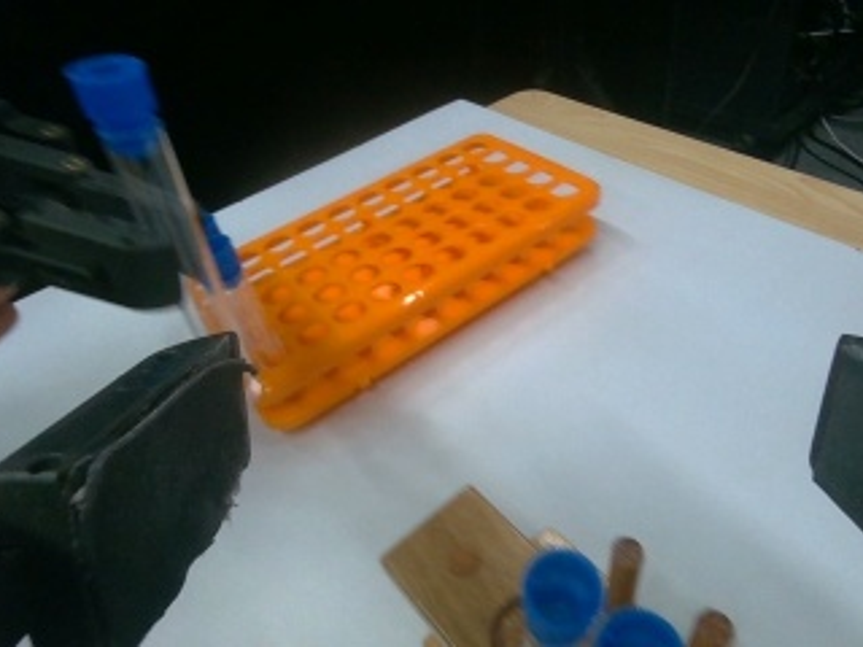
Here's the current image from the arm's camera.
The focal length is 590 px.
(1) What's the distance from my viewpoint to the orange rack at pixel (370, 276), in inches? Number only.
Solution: 13.1
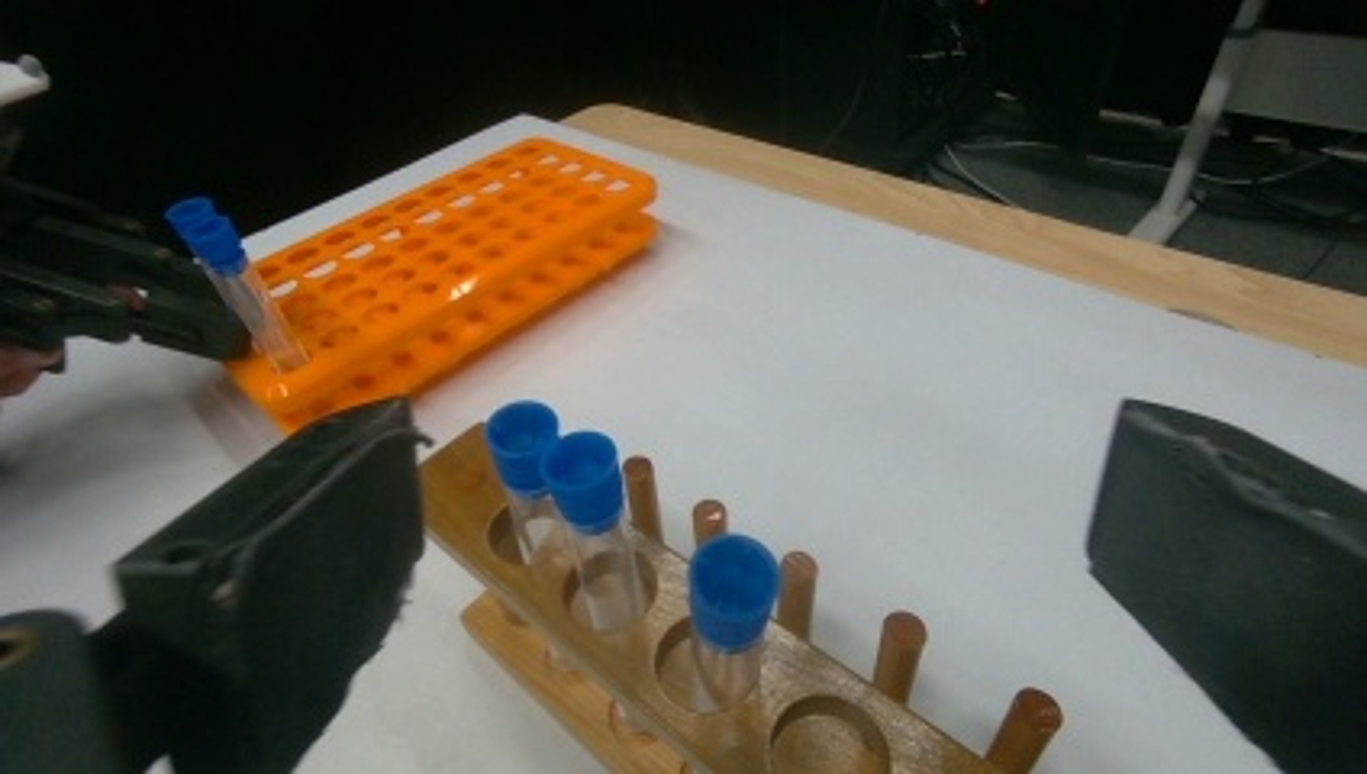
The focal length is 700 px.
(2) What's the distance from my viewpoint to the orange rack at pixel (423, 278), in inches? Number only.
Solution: 14.0
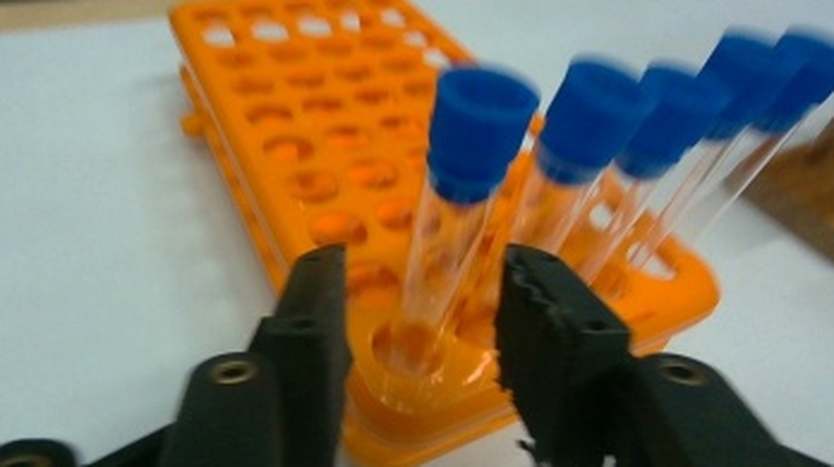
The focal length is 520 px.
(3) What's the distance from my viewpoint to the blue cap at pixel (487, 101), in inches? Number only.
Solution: 2.9
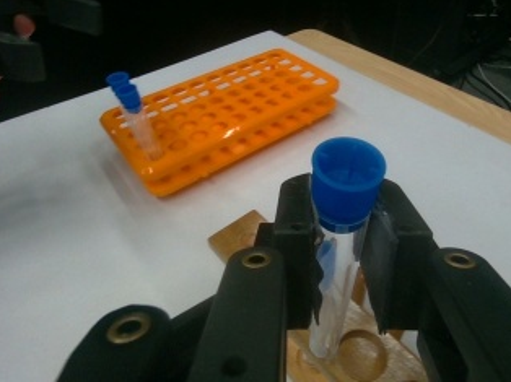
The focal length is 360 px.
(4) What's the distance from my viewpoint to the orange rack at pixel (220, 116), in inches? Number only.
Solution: 14.4
